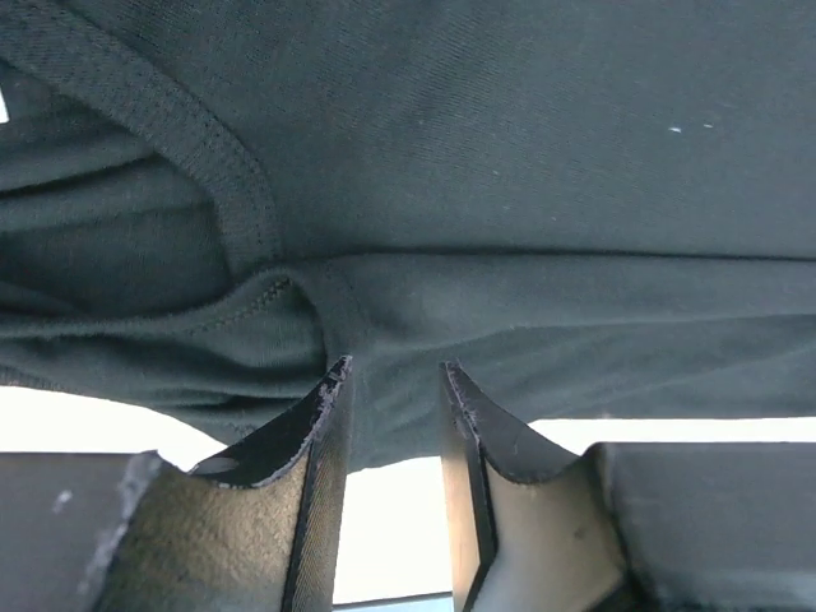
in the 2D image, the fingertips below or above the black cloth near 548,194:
Below.
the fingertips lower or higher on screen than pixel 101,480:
Higher.
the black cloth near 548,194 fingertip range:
0.083m.
